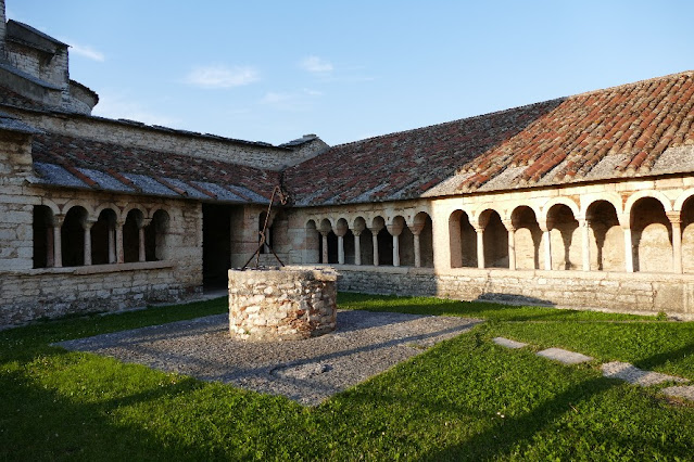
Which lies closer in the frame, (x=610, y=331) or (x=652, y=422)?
(x=652, y=422)

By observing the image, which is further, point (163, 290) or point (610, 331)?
point (163, 290)

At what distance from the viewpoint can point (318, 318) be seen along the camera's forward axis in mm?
7629

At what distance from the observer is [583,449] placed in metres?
3.61

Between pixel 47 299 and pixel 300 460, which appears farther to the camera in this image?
pixel 47 299

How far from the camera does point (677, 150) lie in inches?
343

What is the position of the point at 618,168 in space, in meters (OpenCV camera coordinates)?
(5.01, -1.15, 8.86)

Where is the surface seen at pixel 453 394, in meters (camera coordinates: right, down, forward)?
(1.06, 1.62, 4.77)

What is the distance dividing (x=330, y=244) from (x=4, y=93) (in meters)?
10.2

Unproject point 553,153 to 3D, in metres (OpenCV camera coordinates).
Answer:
(4.65, -1.75, 10.82)

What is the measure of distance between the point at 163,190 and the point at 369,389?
8571 mm

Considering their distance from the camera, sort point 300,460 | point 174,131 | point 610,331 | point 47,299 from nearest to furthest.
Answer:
point 300,460
point 610,331
point 47,299
point 174,131

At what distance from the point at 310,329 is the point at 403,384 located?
2.69 meters

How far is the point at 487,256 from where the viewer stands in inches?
514

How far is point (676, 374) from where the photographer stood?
202 inches

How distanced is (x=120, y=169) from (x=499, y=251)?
396 inches

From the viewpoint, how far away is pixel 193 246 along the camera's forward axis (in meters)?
12.7

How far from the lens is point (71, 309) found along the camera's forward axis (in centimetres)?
1012

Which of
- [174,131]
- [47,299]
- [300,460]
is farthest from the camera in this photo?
[174,131]

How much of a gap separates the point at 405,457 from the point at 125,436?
2.36 metres

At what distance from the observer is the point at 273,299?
732 cm

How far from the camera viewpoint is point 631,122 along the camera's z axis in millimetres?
10891

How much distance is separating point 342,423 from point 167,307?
8227mm
